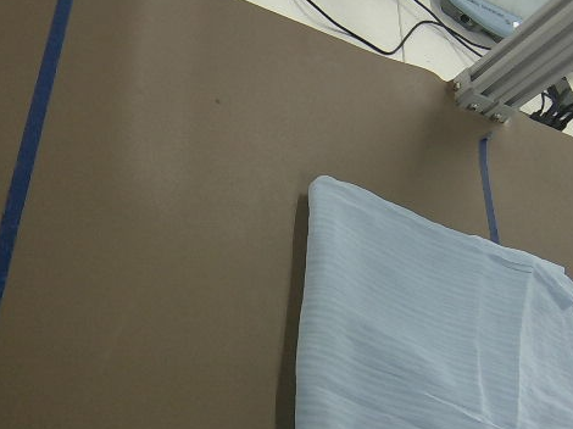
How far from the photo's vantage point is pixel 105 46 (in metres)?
0.409

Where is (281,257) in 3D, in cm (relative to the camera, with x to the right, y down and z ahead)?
(-0.4, 3.1, 40.5)

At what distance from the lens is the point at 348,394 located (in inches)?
14.92

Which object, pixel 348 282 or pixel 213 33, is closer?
pixel 348 282

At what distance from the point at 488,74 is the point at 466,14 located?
13.14 inches

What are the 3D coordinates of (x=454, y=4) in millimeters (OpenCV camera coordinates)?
(238, -299, 829)

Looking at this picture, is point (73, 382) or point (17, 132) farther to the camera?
point (17, 132)

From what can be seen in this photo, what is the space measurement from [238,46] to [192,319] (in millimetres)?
238

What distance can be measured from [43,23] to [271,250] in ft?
0.729

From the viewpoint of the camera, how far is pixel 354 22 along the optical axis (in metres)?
0.739

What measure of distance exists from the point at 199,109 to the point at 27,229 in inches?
6.22

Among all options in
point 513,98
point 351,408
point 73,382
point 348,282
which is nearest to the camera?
point 73,382

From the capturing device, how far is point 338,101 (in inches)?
19.81

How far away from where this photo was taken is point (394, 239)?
18.27 inches

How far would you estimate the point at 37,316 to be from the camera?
30.9 centimetres

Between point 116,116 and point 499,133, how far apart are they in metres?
0.397

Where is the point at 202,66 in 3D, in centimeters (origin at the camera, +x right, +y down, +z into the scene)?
(-6.5, -11.5, 44.5)

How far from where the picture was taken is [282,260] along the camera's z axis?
1.328ft

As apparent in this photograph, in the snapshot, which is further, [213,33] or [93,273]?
[213,33]

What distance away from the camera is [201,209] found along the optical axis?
1.281 ft

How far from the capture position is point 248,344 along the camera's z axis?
1.194 ft

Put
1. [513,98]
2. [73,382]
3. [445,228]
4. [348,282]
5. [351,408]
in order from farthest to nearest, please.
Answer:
[513,98] > [445,228] > [348,282] > [351,408] > [73,382]

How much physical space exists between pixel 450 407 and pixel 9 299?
1.019 ft
